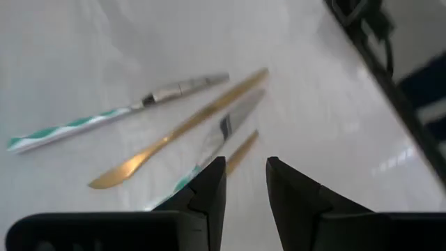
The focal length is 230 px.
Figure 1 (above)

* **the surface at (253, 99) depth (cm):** 25
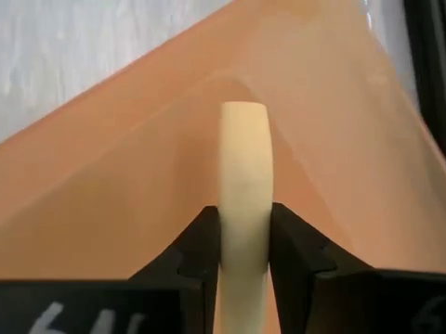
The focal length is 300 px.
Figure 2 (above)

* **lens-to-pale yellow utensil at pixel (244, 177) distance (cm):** 9
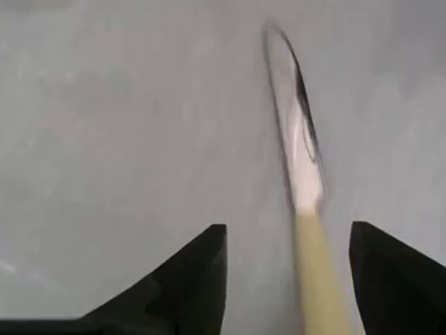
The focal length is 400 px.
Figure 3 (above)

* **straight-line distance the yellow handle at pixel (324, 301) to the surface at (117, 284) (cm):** 9
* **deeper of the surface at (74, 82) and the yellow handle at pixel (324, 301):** surface at (74, 82)
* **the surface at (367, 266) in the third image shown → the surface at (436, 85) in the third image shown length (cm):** 14
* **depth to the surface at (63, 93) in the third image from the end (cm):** 24
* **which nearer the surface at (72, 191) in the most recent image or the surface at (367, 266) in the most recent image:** surface at (367, 266) in the most recent image
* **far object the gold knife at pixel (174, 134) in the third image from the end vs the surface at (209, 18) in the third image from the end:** surface at (209, 18) in the third image from the end
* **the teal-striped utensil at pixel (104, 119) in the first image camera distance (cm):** 23
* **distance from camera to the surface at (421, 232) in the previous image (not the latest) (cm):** 21
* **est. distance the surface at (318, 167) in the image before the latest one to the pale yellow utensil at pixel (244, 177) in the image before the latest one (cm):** 10
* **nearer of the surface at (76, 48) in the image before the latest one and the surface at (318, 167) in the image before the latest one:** surface at (76, 48) in the image before the latest one
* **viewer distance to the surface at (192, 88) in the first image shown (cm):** 25
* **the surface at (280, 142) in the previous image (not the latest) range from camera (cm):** 17
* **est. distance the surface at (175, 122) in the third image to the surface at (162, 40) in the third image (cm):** 5
